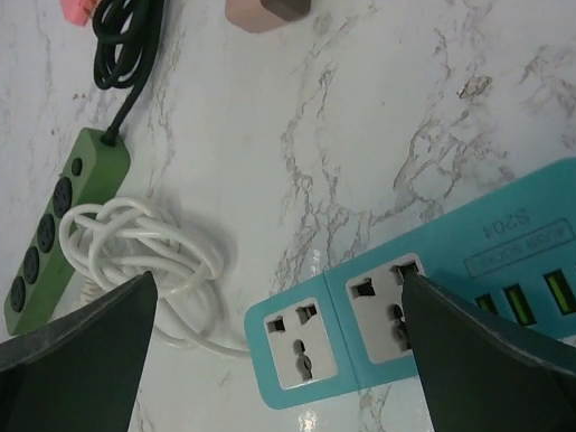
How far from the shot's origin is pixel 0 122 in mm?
622

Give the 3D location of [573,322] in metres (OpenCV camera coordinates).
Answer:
(0.082, 0.031, 0.124)

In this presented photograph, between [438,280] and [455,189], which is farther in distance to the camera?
[455,189]

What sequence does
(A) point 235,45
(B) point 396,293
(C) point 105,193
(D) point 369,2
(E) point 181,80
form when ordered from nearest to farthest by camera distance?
(B) point 396,293, (D) point 369,2, (A) point 235,45, (E) point 181,80, (C) point 105,193

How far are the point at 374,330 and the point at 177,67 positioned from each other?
250 millimetres

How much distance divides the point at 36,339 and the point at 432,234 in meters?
0.123

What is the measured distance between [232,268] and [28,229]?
36.6cm

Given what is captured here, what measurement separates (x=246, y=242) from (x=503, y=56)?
0.527 ft

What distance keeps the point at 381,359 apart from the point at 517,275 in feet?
0.188

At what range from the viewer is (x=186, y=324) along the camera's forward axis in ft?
0.856

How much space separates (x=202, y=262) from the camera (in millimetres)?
264

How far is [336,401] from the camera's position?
21.0 centimetres

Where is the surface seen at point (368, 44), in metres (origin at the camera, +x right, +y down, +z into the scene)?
(0.039, -0.084, 0.215)

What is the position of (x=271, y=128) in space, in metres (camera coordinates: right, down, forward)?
(-0.010, -0.051, 0.255)

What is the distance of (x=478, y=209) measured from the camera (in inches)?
5.69

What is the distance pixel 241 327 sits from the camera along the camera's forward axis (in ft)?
0.846

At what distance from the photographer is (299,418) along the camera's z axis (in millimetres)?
224

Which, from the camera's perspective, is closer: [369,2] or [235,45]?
[369,2]

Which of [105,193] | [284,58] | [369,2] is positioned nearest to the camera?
[369,2]

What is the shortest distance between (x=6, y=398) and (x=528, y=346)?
93 millimetres

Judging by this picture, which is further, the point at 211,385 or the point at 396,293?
the point at 211,385

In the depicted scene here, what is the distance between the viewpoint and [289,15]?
242 mm

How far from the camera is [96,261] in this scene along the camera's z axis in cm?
29.6
